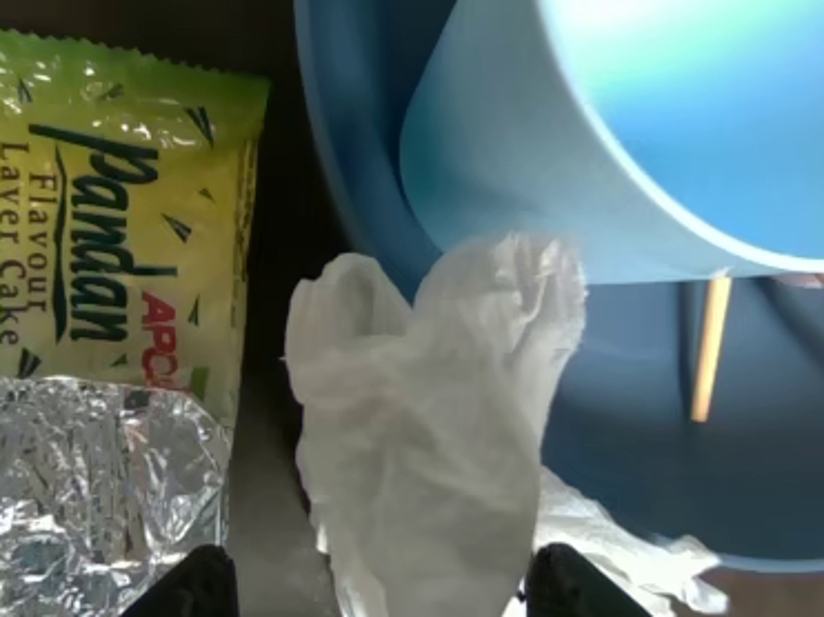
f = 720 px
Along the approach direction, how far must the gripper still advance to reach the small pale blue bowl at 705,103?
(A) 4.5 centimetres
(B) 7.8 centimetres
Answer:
(B)
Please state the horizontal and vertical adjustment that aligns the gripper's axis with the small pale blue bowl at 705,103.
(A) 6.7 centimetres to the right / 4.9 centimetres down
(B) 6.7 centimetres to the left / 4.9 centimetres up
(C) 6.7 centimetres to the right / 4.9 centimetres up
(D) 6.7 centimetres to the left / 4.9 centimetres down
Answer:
(C)
